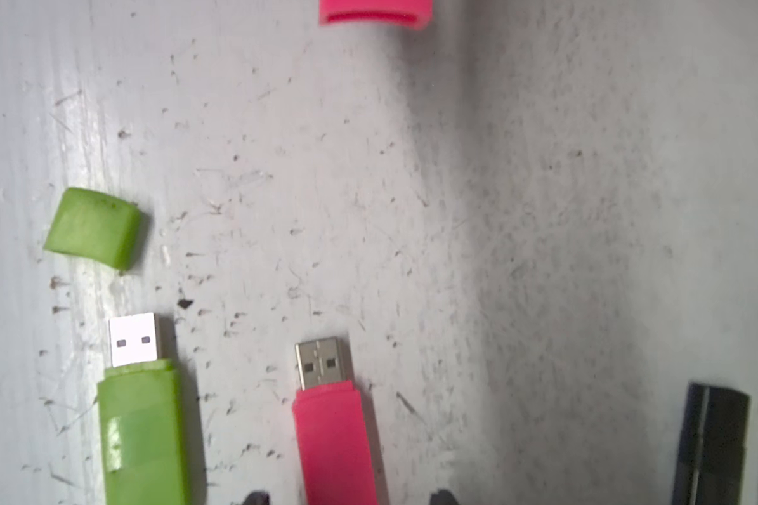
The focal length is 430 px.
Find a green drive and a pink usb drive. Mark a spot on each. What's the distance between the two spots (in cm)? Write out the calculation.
Green drive: pixel (143, 460), depth ~ 10.7 cm
Pink usb drive: pixel (339, 467), depth ~ 11.3 cm
Difference in the image plane ~ 4.9 cm
Depth difference = 11.3 - 10.7 = 0.6 cm
Straight-line distance = sqrt(difference in the image plane**2 + depth difference**2) = sqrt(4.9**2 + 0.6**2) = 4.9 cm
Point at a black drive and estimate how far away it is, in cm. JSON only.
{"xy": [705, 475], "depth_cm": 12.5}
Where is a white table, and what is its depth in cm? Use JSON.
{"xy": [534, 190], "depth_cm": 13.5}
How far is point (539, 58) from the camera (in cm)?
13.9
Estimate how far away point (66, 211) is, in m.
0.11
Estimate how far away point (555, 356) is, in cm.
13.0
